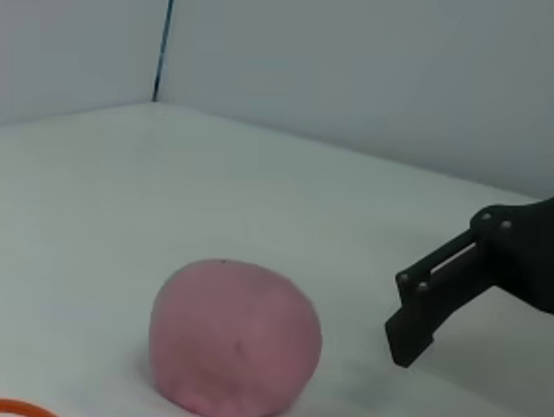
What's the z-distance of the surface at [392, 38] from the camera in cm? Reply in plain English.
Answer:
84.7cm from the camera.
Along the optical axis, what's the offset from the surface at [306, 388] to the surface at [275, 186] in cm? Reply in plain English.
Answer:
That's about 27.4cm.
Depth reading at the surface at [320, 282] in cm? Reply in plain English.
Answer:
Approximately 58.3cm.
